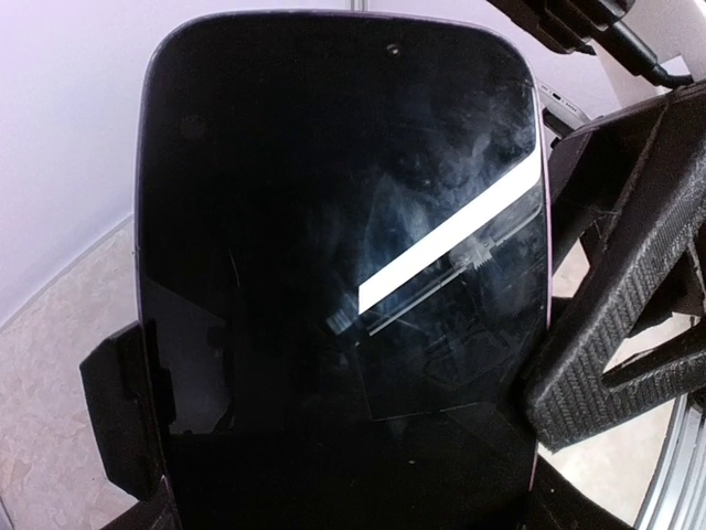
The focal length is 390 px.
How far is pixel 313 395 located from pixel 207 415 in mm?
19

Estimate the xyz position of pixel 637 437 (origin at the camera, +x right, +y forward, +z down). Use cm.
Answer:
(29.4, 30.3, 17.8)

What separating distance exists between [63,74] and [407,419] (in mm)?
506

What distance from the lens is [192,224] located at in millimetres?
59

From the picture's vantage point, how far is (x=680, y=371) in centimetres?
5.6

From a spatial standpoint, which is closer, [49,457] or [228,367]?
[228,367]

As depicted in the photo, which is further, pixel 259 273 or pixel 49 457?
pixel 49 457

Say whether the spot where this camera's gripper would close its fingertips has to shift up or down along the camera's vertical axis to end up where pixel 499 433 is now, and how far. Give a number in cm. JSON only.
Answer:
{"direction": "up", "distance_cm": 2.0}

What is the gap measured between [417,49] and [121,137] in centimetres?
52.2

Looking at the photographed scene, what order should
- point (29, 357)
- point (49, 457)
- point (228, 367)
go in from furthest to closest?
point (29, 357) > point (49, 457) > point (228, 367)

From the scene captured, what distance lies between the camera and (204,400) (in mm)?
60

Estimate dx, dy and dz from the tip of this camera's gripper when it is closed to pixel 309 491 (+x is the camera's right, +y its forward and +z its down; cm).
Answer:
(-0.9, -3.3, -1.0)

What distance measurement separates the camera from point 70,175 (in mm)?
406

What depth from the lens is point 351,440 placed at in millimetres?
62

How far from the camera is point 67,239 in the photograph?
1.460 ft

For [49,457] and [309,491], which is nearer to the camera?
[309,491]

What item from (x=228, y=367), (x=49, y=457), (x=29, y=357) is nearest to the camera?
(x=228, y=367)

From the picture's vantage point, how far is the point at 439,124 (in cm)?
6.2

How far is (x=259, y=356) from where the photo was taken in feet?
0.20

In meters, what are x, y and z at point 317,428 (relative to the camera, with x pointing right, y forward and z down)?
(-0.006, 0.062, 0.027)

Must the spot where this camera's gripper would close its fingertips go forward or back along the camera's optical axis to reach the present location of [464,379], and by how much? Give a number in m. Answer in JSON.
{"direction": "back", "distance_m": 0.030}

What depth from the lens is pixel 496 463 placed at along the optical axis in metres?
0.06

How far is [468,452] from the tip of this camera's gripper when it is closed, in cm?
4.0

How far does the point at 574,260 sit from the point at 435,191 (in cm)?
46.7

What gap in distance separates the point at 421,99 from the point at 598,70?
57.7 cm

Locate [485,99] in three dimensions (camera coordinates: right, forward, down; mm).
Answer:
(23, 62, -29)

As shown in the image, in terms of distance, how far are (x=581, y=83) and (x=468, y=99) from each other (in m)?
0.58
